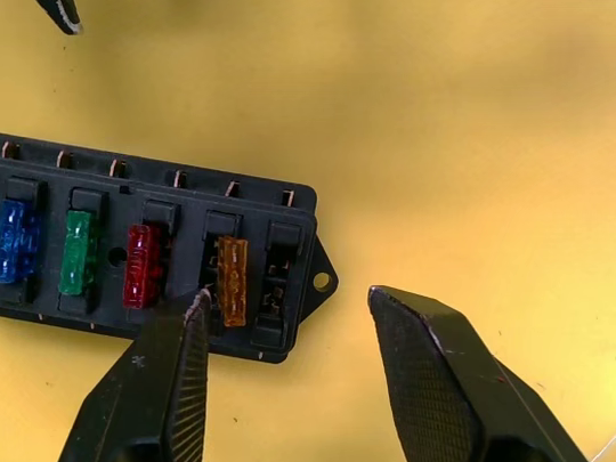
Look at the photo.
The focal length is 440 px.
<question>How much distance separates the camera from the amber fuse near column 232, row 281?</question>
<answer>Around 11.1 cm</answer>
